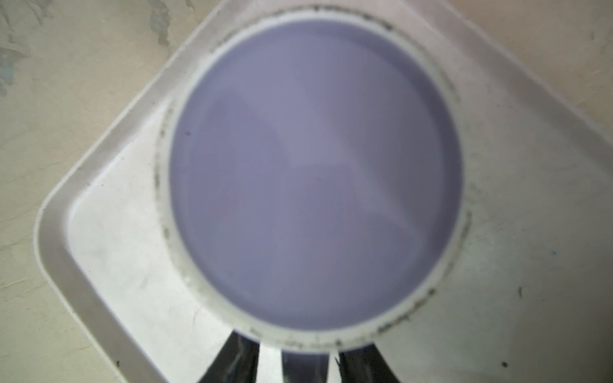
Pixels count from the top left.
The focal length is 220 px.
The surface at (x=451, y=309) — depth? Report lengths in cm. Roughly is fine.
About 13 cm.
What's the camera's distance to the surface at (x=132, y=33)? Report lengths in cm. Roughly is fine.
Depth: 15 cm.
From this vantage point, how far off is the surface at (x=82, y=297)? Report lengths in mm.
Roughly 134 mm.
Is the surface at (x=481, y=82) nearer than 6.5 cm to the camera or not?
no
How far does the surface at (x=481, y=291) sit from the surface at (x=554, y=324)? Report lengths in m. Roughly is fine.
About 0.04 m, straight-line.
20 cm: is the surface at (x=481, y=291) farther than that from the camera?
no
